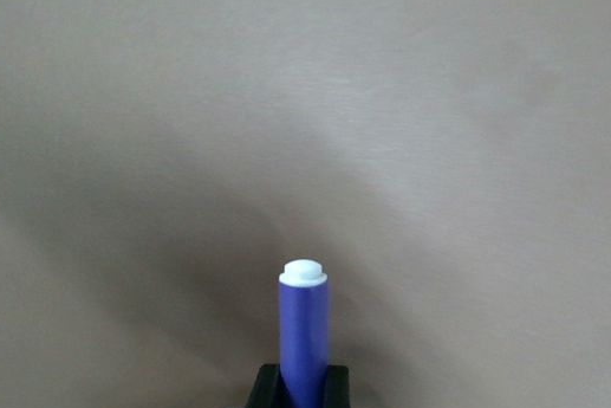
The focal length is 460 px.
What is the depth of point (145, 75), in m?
0.142
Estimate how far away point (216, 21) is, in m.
0.140
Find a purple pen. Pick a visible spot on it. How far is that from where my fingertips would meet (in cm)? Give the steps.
Where the fingertips would meet: at (302, 394), depth: about 16.4 cm
Purple pen: at (301, 278), depth: about 13.8 cm
Forward = object depth - fingertip depth = 13.8 - 16.4 = -2.6 cm
Right of the fingertips: about 0.2 cm
Down from the fingertips: about -4.5 cm
Straight-line distance = sqrt(forward^2 + right^2 + down^2) = sqrt((-2.6)^2 + 0.2^2 + (-4.5)^2) = 5.2 cm
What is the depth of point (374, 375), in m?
0.159
